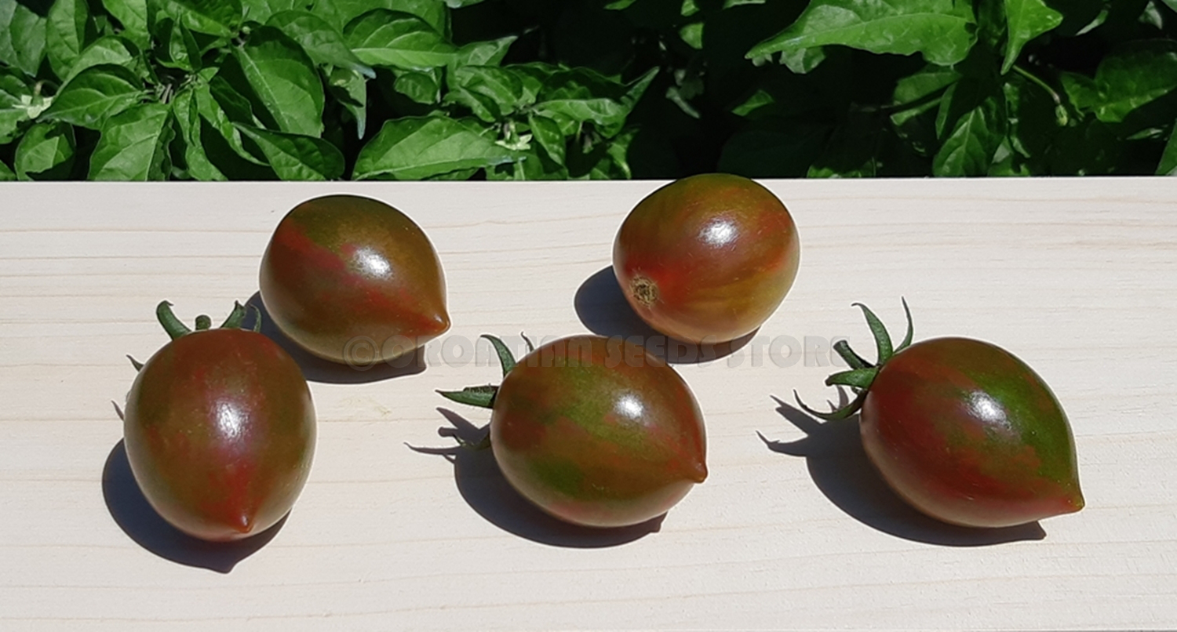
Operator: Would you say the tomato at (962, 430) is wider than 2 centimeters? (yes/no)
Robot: yes
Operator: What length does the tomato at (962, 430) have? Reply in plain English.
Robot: Around 5.3 centimeters long.
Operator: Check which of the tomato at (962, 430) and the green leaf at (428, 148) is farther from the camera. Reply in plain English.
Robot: I'd go with the green leaf.
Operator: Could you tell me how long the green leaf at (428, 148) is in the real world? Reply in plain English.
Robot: It's 4.1 centimeters long.
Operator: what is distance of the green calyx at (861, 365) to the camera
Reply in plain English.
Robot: 31.8 centimeters, roughly.
